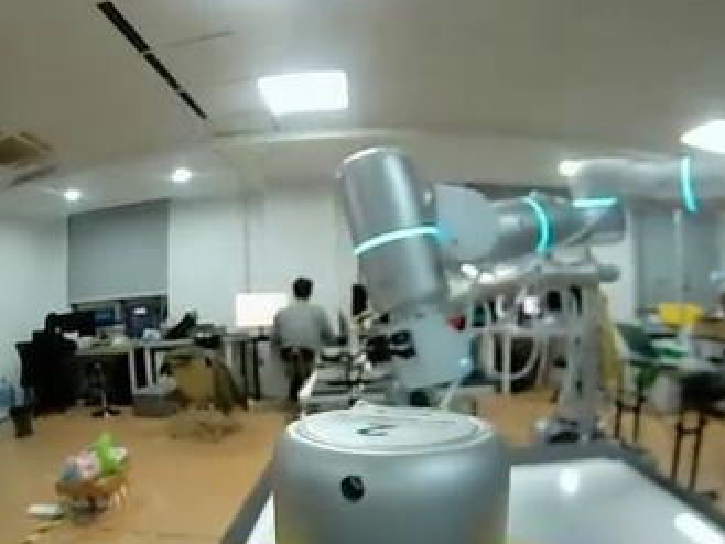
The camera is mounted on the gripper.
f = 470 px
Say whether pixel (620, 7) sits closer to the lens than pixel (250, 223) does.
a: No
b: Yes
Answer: b: Yes
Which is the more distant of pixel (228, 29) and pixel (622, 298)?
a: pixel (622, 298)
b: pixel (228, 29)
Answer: a: pixel (622, 298)
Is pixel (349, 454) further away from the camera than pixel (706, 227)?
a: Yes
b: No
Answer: b: No
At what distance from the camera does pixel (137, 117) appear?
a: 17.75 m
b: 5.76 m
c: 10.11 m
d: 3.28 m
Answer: d: 3.28 m
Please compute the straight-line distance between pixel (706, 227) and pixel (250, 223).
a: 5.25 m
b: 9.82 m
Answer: a: 5.25 m
